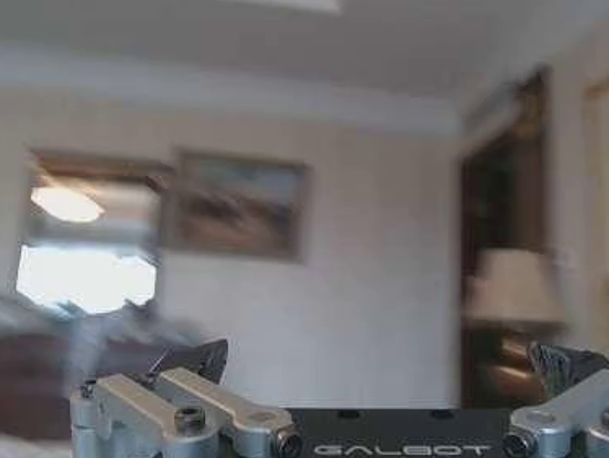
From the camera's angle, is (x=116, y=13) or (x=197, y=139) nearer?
(x=116, y=13)

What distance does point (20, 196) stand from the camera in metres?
3.702

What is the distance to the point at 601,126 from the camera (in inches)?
98.20

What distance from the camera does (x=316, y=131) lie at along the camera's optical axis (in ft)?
13.212

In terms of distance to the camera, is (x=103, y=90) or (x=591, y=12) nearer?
(x=591, y=12)

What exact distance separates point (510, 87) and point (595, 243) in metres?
1.233

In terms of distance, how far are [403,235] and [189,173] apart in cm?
136.7

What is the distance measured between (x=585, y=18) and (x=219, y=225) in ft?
7.470

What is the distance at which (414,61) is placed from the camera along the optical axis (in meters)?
3.608

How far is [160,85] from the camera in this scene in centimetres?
392.2

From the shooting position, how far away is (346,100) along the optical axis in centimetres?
409.9

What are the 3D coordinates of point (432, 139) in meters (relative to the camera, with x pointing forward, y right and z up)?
(4.134, 0.844, 0.590)

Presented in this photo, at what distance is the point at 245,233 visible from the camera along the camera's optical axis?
152.05 inches

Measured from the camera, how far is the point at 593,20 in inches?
103.27

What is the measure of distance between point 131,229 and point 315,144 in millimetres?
1219

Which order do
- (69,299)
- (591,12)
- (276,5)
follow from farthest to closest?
(69,299)
(276,5)
(591,12)

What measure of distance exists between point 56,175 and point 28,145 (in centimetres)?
24.1

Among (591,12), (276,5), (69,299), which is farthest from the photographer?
(69,299)

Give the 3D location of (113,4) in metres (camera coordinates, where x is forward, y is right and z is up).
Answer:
(3.185, -0.945, 1.117)

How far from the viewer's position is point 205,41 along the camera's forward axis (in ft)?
11.555

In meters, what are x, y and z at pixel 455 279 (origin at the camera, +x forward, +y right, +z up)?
(3.972, 0.951, -0.318)

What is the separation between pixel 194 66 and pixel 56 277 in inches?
57.18
